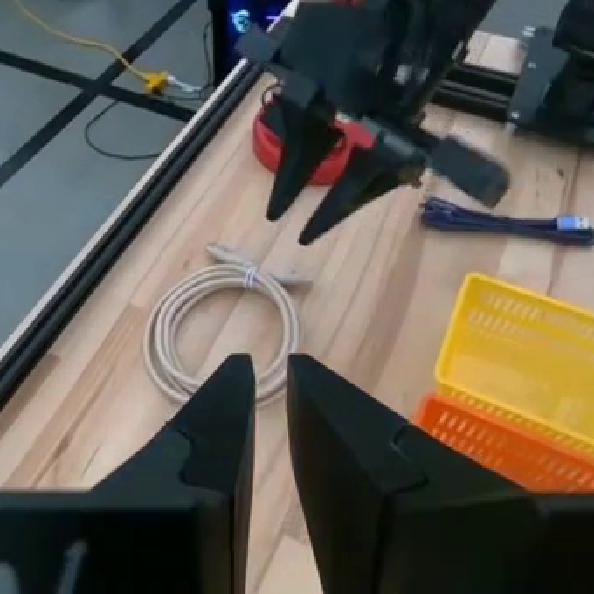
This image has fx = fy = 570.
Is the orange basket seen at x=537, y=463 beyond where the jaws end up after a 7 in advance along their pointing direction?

Yes.

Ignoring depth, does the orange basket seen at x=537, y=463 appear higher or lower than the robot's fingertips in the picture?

Lower.

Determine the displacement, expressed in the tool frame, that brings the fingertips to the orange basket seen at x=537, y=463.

Right by 8 in, down by 8 in, forward by 9 in.

